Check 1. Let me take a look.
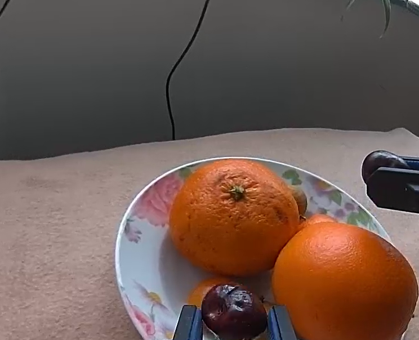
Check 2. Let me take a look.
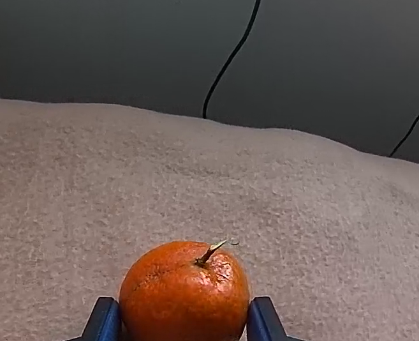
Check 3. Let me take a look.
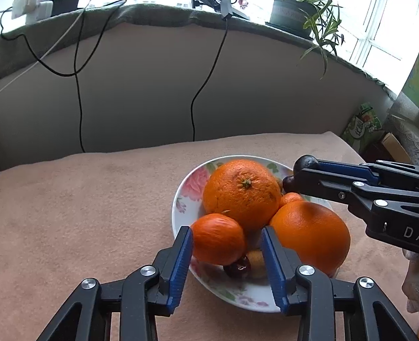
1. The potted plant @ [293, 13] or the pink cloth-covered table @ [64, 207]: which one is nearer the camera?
The pink cloth-covered table.
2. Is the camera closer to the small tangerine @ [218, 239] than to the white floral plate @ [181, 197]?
Yes.
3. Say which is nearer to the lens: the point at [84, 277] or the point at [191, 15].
The point at [84, 277].
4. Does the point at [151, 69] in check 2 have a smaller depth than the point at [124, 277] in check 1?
No.
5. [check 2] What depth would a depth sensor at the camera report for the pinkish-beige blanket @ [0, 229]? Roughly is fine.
13 cm.
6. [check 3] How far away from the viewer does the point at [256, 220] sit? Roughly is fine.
17 cm.
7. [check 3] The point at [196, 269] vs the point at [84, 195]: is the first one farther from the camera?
No.
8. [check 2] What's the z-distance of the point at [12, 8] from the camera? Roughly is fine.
27 cm.
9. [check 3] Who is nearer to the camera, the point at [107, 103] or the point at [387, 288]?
The point at [387, 288].
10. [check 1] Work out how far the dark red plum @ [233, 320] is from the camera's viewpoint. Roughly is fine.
11 cm.
